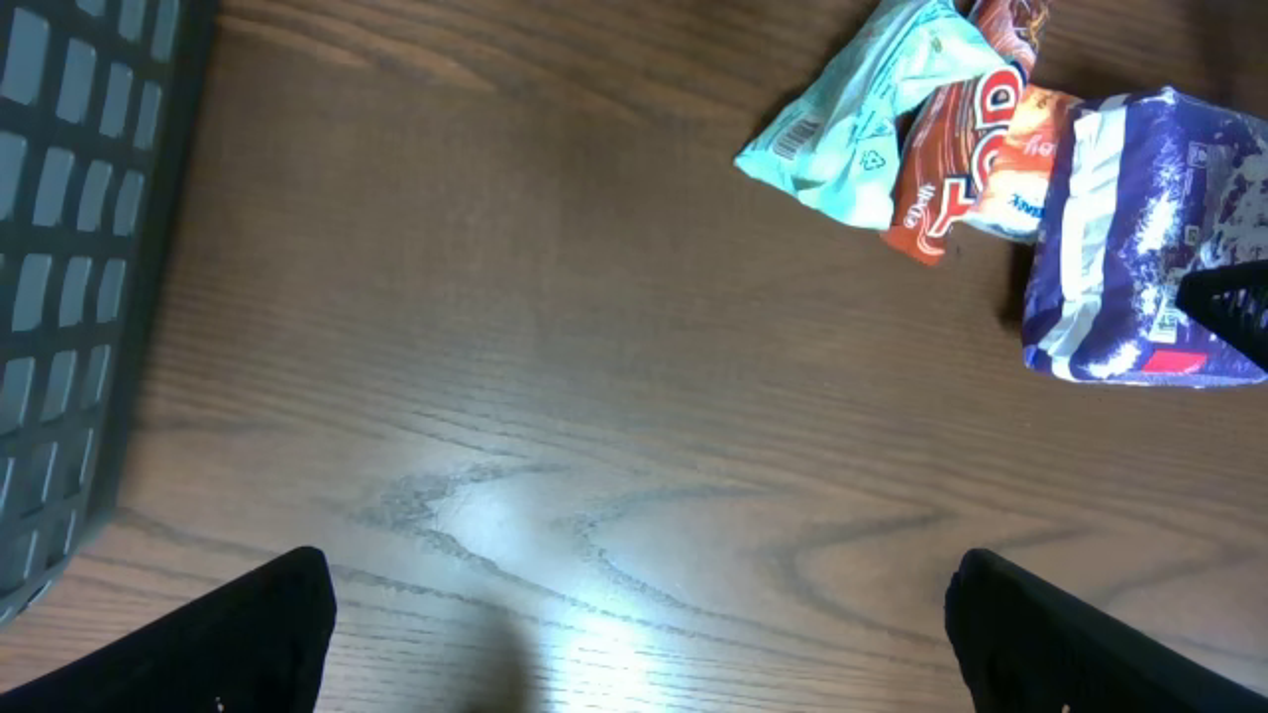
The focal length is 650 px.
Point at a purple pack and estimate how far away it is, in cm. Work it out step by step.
Location: (1156, 210)
Edge pixels: (1143, 382), (1148, 93)
Size in pixels = sqrt((1148 - 1143)^2 + (382 - 93)^2) = 289 px
Real size: about 13.9 cm
Depth = focal length * real size / size in pixels = 650 * 13.9 / 289 = 31.3 cm
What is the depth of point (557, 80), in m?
0.327
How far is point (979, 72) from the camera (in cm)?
29.2
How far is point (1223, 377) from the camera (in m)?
0.318
